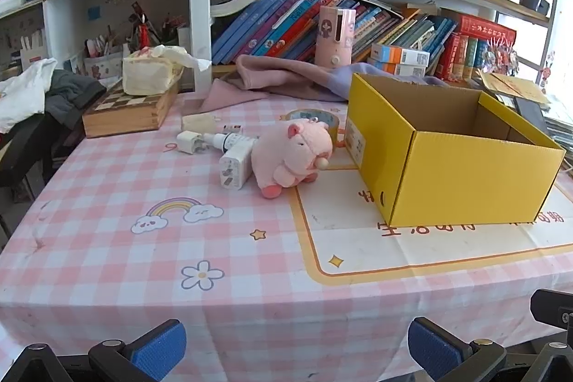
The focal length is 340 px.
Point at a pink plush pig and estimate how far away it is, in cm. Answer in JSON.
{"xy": [290, 158], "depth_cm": 36.7}
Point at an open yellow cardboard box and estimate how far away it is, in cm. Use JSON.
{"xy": [458, 169], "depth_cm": 33.7}
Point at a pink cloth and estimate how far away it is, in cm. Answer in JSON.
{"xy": [274, 79], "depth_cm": 65.5}
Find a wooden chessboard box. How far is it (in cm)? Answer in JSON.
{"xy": [127, 109], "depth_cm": 51.7}
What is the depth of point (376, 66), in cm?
75.9
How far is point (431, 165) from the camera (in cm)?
33.1
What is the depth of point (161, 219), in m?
0.370
